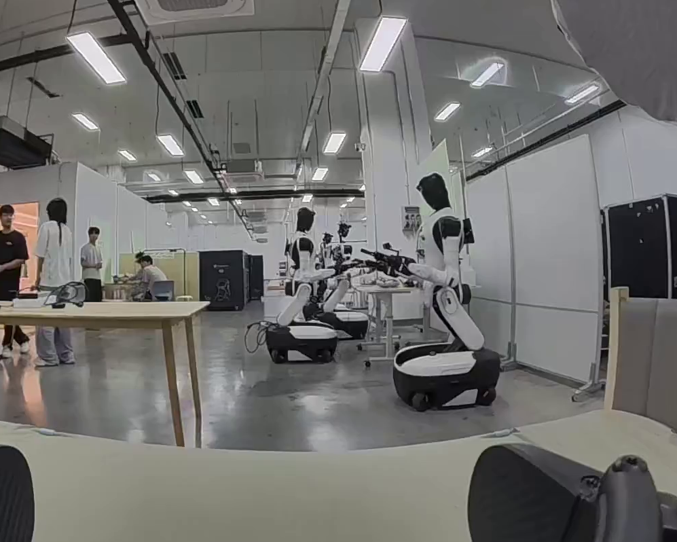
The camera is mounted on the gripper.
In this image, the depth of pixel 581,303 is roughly 249 cm.
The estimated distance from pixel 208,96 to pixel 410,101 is 460 cm.
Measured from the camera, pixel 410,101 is 595 cm away.
